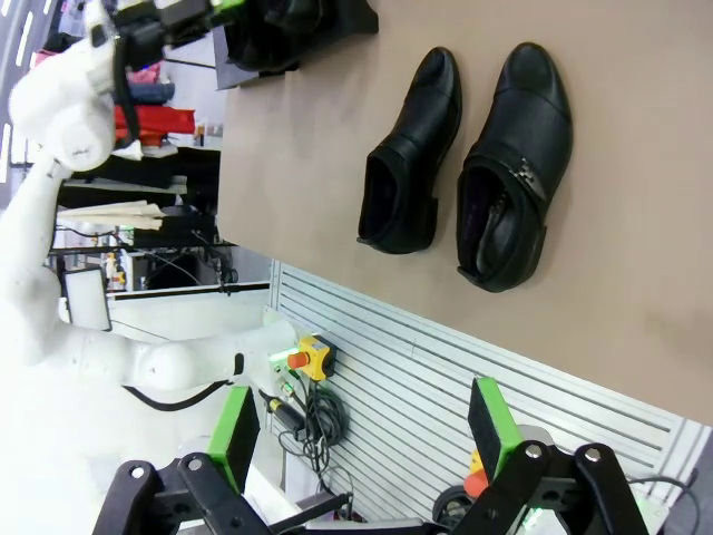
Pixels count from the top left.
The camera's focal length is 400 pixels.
Measured from the camera, the spot at pixel <492, 206> is 41.0cm away.
Given the spot at pixel <644, 223> and the spot at pixel <146, 241>, the farther one from the lens is the spot at pixel <146, 241>.
For the spot at pixel <431, 331> versus the spot at pixel <300, 377>, closer to the camera is the spot at pixel <431, 331>.
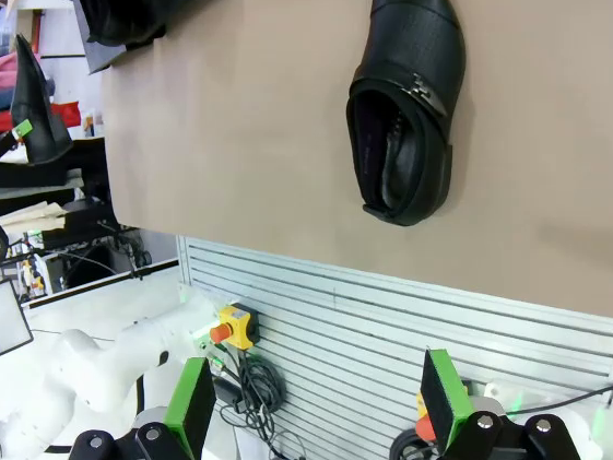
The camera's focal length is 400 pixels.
Measured from the camera, the spot at pixel <363, 8> is 39.6cm away.
Given the spot at pixel <318, 433> and the spot at pixel <223, 75>, the farther one from the lens is the spot at pixel <318, 433>.
For the spot at pixel <469, 243> versus the spot at pixel <168, 278>, closer to the camera is the spot at pixel <469, 243>.
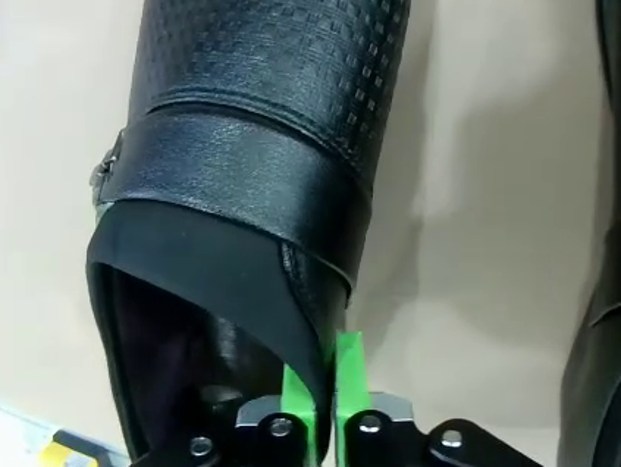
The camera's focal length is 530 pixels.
Measured from the camera, the spot at pixel <451, 156> is 18.0cm away.
Given the spot at pixel <607, 245> and the spot at pixel <191, 275>, the farther one from the lens is the spot at pixel <607, 245>.
For the spot at pixel <62, 143> versus the spot at pixel <237, 77>, closer to the camera is the spot at pixel <237, 77>.
